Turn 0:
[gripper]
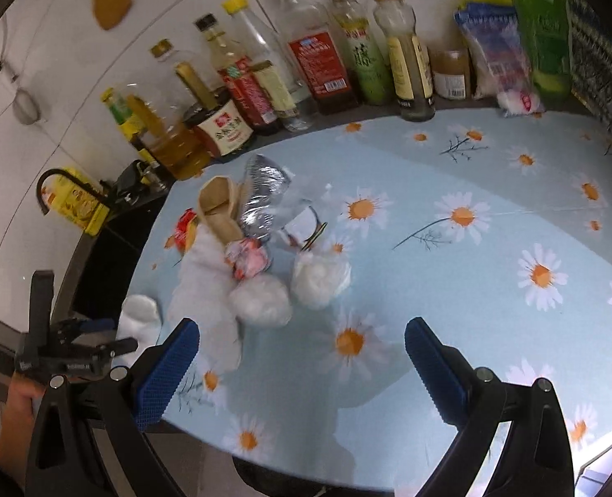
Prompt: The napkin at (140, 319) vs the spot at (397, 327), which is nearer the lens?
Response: The spot at (397, 327)

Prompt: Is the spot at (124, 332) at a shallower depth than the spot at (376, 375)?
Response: Nope

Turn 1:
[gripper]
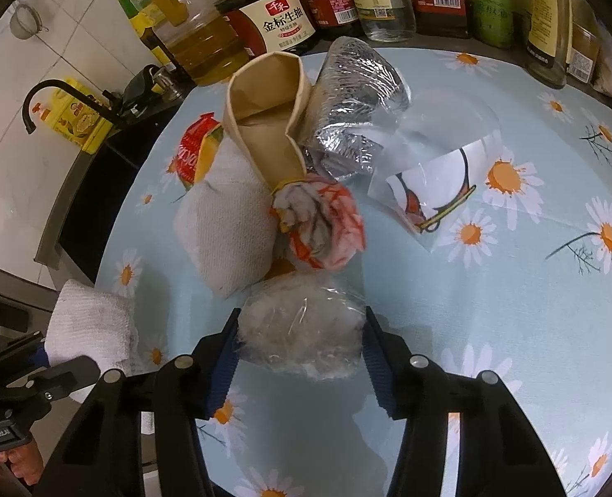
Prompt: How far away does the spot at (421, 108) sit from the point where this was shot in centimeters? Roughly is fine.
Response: About 10 cm

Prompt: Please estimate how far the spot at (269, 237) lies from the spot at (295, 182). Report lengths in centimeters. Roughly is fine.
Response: About 4 cm

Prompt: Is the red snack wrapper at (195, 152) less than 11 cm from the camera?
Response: Nope

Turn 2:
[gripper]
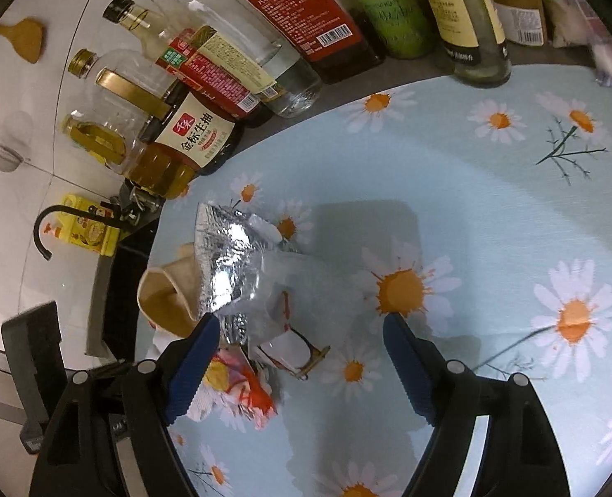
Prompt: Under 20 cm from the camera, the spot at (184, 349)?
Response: Yep

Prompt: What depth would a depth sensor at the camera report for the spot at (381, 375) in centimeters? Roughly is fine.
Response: About 12 cm

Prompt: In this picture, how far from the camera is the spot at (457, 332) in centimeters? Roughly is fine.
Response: About 11 cm

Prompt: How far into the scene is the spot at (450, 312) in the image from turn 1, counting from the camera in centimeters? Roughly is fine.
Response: About 11 cm

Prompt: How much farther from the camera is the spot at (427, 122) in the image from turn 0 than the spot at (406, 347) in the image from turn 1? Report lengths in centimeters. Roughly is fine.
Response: 20 cm

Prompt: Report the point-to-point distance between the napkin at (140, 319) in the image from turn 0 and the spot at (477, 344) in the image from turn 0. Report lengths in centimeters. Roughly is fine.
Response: About 39 cm

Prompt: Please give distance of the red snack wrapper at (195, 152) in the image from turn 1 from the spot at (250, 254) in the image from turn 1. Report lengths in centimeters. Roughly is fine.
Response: About 9 cm

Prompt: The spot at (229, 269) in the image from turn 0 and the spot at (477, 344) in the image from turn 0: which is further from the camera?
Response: The spot at (229, 269) in the image from turn 0

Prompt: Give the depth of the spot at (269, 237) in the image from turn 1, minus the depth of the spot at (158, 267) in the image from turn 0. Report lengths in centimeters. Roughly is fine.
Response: -21 cm

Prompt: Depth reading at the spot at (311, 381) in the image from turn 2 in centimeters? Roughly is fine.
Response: About 15 cm

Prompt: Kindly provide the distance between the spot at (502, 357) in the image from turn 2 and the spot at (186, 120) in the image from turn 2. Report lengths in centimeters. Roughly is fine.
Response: About 34 cm

